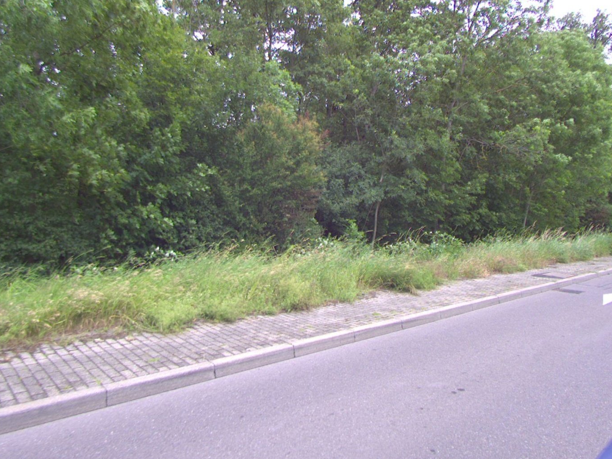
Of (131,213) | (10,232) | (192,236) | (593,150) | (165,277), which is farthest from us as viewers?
(593,150)

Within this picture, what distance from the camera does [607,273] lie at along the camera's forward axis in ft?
41.7

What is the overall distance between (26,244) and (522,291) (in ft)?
33.2

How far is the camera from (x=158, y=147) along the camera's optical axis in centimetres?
1058

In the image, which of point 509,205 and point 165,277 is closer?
point 165,277

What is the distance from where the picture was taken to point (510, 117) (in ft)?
68.8

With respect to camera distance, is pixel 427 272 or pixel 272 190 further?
pixel 272 190

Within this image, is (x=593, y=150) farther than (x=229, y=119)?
Yes

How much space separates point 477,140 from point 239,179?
44.1ft

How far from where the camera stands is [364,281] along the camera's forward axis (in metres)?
8.17

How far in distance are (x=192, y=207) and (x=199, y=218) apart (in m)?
0.39

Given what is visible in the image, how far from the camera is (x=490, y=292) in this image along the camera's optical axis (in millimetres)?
8458

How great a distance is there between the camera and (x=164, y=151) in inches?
424

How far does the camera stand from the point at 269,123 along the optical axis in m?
12.3

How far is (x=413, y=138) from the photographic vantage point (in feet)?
53.7

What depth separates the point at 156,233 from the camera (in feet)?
36.5

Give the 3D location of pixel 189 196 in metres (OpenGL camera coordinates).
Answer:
(-3.12, 0.85, -11.63)

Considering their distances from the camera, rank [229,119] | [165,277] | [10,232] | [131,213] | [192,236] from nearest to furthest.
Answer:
[165,277], [10,232], [131,213], [192,236], [229,119]

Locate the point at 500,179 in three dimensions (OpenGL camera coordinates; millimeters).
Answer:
(8298, 2054, -19558)

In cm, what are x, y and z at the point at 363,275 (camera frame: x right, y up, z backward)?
(104, -82, -833)

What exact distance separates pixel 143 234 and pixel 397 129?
10614 millimetres

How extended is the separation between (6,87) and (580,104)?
23.7 meters

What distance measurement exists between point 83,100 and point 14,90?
2.17 meters
